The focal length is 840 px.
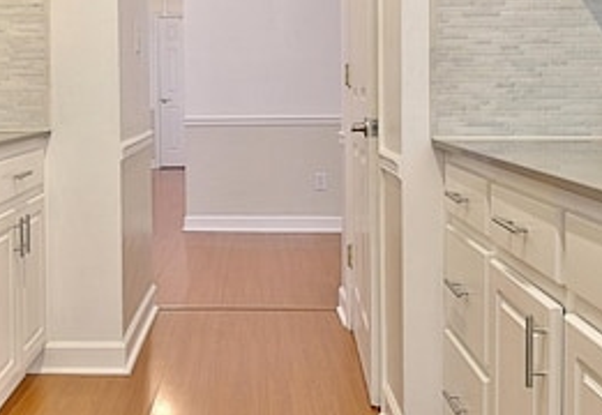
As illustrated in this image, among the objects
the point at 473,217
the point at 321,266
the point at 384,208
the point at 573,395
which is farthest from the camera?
the point at 321,266

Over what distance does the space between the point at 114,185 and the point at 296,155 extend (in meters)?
3.14

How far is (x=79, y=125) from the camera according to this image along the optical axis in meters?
2.99

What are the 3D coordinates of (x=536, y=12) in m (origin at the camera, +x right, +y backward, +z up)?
(0.63, -2.30, 0.53)

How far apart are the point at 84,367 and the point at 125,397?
0.31 meters

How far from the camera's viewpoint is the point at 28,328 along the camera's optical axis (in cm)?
282

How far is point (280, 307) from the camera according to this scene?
403 cm

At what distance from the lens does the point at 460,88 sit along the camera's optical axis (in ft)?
7.55

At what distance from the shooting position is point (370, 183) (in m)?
2.85

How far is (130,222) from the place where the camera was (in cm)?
325

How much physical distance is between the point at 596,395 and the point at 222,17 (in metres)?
4.96

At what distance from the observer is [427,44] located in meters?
2.28

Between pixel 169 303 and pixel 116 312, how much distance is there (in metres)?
1.00

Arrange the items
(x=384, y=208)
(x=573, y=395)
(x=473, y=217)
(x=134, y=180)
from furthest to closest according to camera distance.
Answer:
(x=134, y=180) → (x=384, y=208) → (x=473, y=217) → (x=573, y=395)

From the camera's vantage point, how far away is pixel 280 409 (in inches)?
110

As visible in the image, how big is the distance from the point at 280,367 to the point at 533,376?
1670 mm

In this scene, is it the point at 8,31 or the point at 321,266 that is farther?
the point at 321,266

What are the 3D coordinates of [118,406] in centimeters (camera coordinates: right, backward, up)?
(-60, -278, -65)

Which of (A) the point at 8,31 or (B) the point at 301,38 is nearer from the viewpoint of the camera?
(A) the point at 8,31

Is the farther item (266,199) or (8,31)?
(266,199)

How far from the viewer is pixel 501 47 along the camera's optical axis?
2.30 meters

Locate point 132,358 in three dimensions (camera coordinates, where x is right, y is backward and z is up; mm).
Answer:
(-643, -3202, -565)

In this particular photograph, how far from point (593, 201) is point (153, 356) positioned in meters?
2.27
